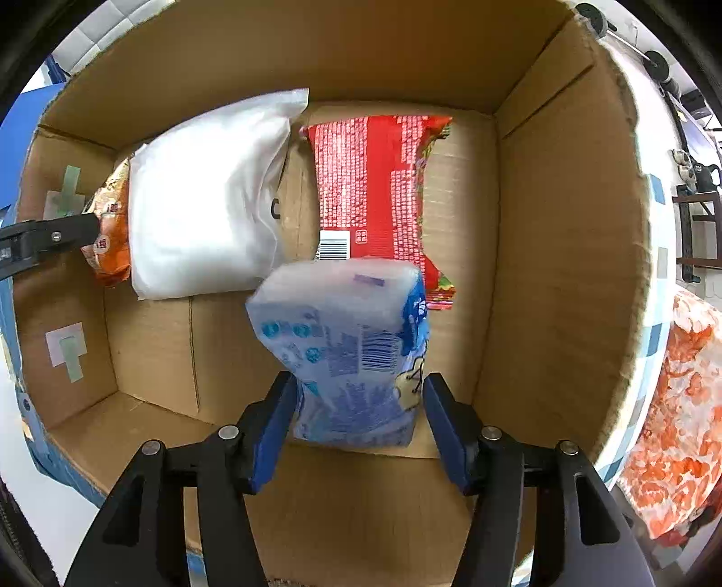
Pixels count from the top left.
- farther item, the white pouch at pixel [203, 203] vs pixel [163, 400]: pixel [163, 400]
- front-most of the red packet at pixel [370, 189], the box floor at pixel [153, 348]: red packet
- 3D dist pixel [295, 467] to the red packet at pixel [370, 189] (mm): 175
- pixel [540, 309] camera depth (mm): 102
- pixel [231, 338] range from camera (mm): 167
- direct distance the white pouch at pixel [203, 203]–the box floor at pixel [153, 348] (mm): 135
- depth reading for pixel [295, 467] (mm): 162
